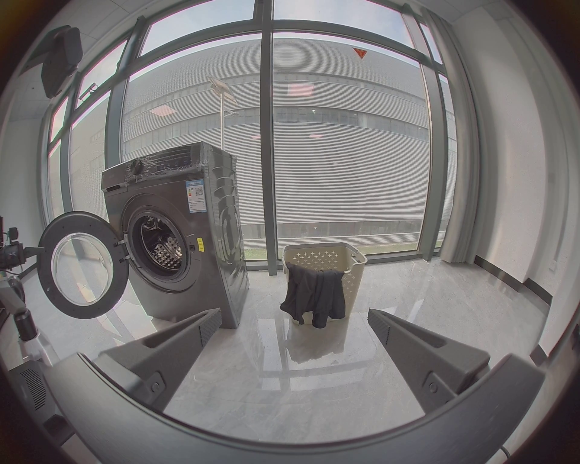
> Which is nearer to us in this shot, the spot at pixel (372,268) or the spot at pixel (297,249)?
the spot at pixel (297,249)
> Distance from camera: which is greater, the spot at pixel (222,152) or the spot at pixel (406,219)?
the spot at pixel (406,219)
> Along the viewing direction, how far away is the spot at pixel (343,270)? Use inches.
35.1 inches
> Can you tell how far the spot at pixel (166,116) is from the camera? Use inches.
34.5 inches
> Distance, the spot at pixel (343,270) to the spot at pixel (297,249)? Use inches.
12.1 inches
